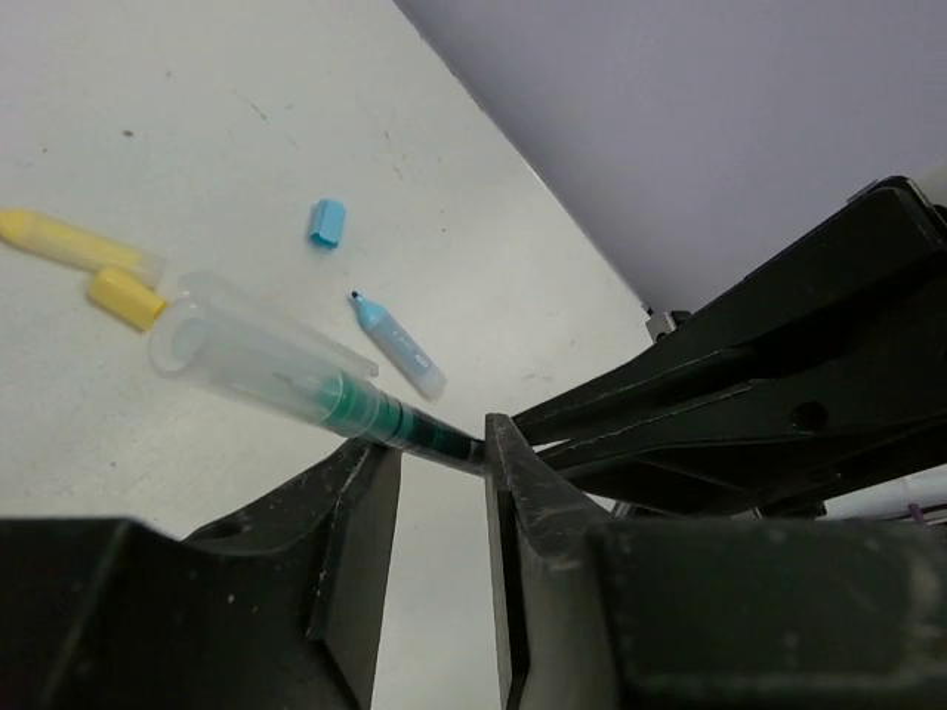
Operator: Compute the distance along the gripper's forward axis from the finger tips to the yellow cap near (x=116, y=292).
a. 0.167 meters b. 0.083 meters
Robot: a
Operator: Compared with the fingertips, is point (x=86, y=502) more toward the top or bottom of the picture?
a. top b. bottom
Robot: b
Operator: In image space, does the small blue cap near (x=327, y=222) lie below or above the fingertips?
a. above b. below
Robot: a
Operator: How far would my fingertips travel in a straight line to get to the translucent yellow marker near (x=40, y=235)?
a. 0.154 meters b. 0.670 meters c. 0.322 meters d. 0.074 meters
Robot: c
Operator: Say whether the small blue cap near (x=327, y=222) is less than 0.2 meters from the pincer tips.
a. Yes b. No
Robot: b
